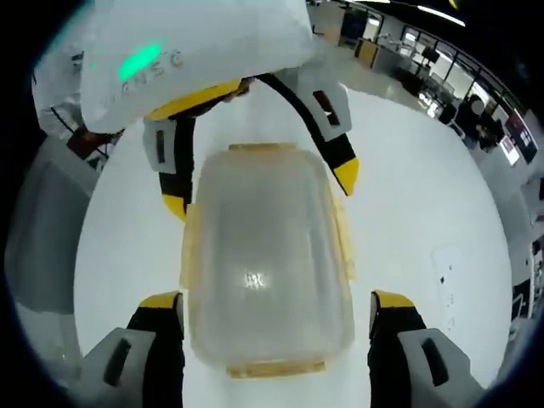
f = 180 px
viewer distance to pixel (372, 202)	0.227 meters
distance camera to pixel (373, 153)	0.276 meters
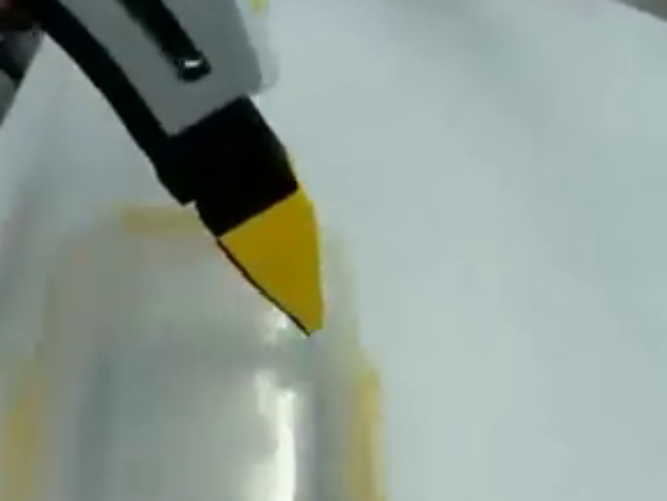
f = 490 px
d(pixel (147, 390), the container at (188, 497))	0.054 meters
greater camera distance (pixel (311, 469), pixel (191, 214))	Pixel (191, 214)
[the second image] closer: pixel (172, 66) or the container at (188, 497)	Pixel (172, 66)
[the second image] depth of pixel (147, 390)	0.209 meters
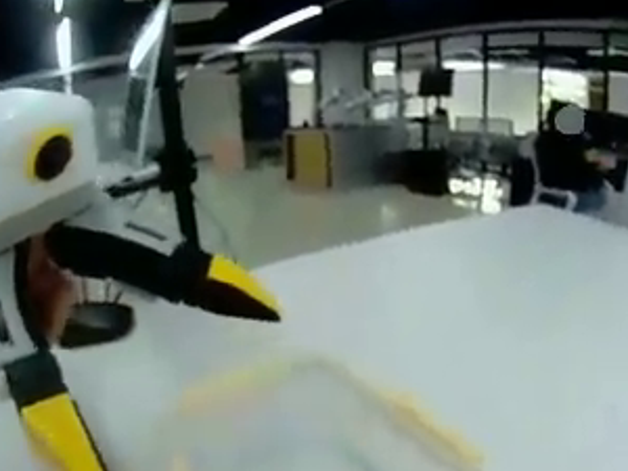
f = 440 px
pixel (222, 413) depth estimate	0.309 meters
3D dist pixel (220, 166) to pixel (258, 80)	1.200 meters
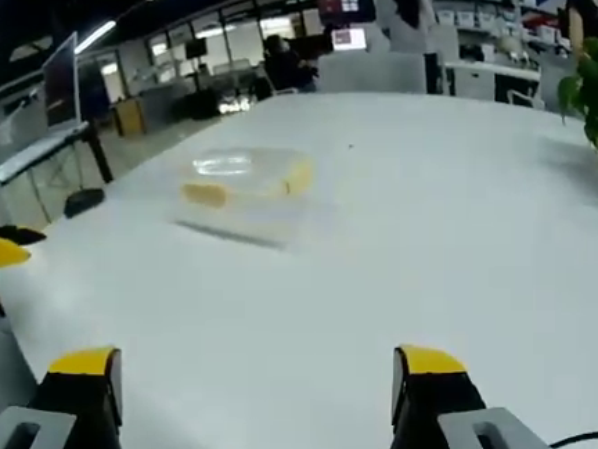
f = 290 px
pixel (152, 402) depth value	0.179 meters
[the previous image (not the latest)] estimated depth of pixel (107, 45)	4.794 meters
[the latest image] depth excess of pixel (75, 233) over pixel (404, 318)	0.179 meters
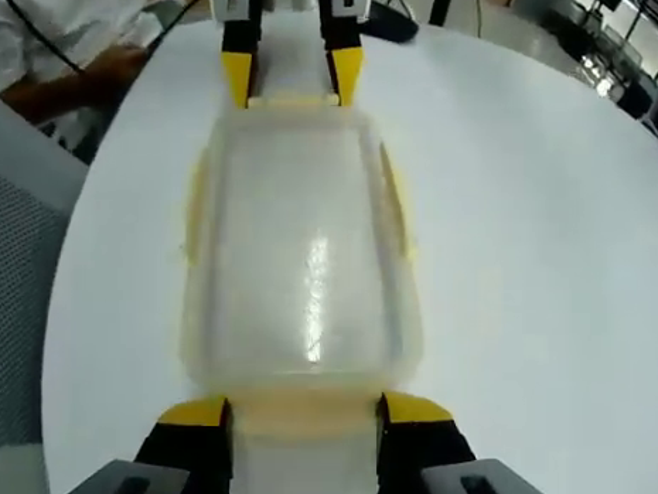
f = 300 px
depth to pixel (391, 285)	0.153 meters
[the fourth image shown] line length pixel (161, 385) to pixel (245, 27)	5.889 meters
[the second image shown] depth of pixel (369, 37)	0.387 meters
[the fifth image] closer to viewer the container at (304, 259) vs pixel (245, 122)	The container at (304, 259)
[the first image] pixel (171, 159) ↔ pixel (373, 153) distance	0.308 meters
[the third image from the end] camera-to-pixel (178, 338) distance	0.433 meters
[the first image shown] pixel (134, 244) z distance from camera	0.180 meters
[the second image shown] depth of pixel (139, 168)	0.282 meters
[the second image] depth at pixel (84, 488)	0.179 meters
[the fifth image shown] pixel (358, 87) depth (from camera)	0.234 meters
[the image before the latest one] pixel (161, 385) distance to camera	0.192 meters
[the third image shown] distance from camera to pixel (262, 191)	5.016 meters
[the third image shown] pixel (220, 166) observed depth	5.275 meters
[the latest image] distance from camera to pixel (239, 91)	0.180 meters
